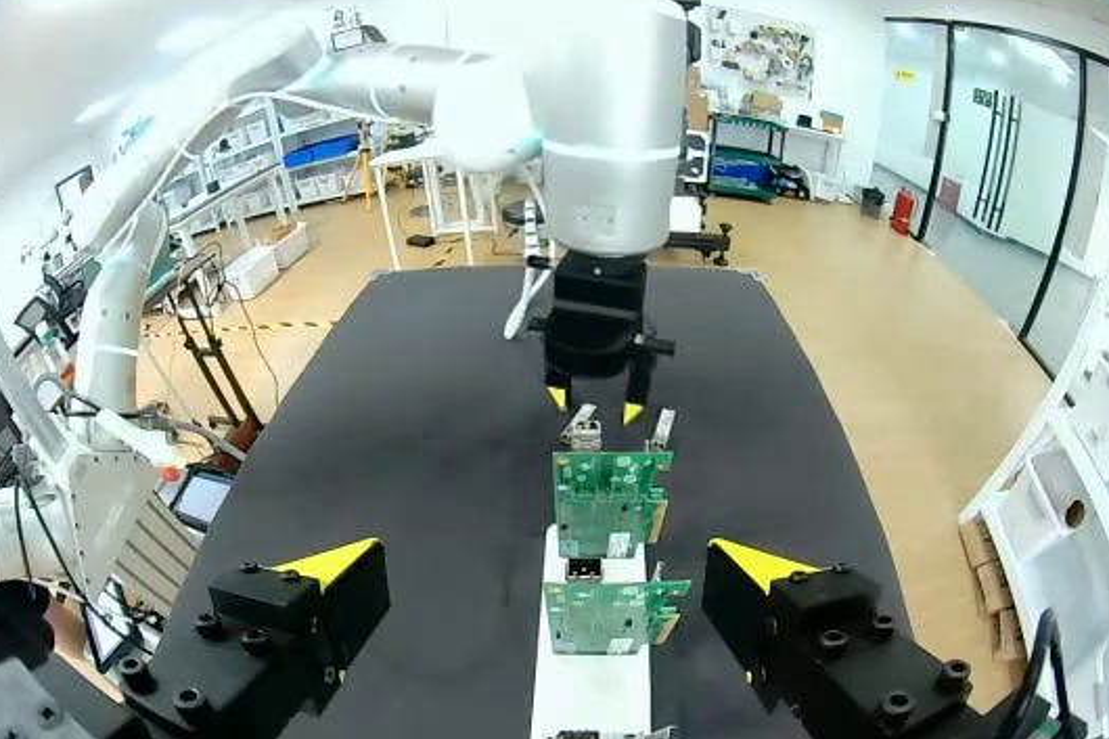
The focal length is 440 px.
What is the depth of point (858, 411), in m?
1.48
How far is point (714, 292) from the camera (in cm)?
64.9
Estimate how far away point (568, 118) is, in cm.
23.7
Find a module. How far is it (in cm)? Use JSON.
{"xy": [612, 505], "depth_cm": 26.3}
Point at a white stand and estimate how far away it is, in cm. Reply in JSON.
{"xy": [582, 689], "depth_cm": 25.5}
